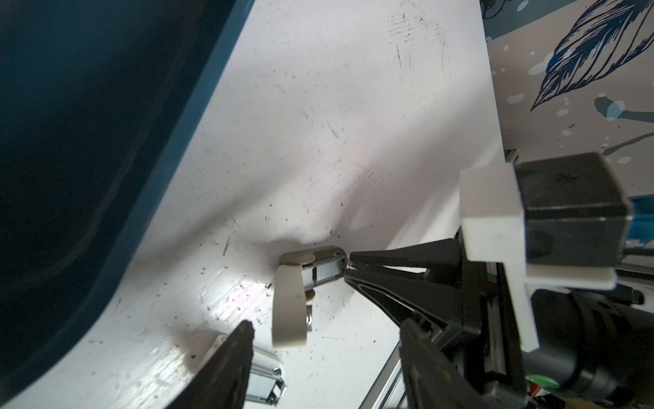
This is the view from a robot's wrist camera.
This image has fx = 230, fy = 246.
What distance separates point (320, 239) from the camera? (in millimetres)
194 millimetres.
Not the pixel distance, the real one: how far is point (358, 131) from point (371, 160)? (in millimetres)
29 millimetres.
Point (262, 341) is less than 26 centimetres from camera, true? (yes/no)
Yes.
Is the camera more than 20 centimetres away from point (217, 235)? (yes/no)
No.
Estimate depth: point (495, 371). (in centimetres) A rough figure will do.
12 centimetres.
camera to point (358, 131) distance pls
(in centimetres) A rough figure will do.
22 centimetres.
